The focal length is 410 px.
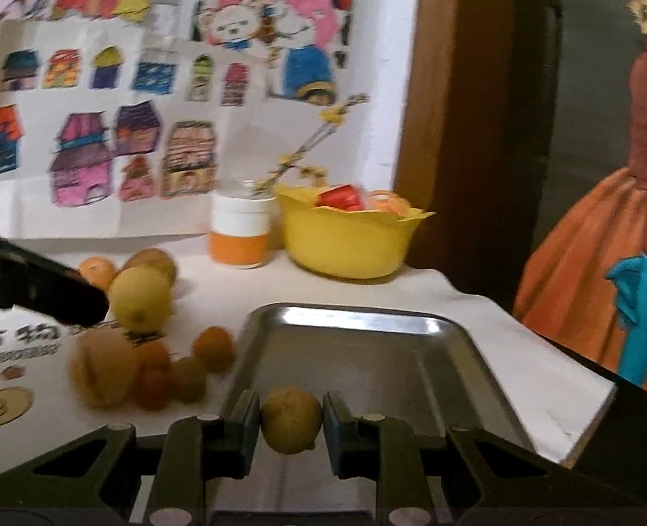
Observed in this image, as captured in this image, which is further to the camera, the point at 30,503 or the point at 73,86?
the point at 73,86

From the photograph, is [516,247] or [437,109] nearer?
[437,109]

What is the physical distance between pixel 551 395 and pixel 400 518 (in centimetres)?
34.7

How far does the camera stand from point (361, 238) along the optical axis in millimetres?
487

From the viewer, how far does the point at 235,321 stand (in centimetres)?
37.7

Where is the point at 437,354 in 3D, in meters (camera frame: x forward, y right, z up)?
(0.351, 0.103, -0.081)

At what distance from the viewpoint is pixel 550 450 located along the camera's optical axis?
0.247m

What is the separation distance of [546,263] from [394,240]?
373 mm

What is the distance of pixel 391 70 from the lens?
638 millimetres

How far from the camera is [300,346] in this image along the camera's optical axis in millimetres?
345

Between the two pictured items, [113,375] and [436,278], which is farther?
[436,278]

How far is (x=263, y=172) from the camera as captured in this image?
579 mm

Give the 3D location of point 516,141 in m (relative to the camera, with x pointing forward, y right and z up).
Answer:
(0.694, 0.370, 0.239)

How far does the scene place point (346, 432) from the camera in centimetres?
9.9

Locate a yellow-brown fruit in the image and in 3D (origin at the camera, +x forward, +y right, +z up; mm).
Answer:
(291, 418), at (124, -10, -50)

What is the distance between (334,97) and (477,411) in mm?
518

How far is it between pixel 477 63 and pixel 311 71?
11.11 inches

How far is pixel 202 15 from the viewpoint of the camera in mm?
442
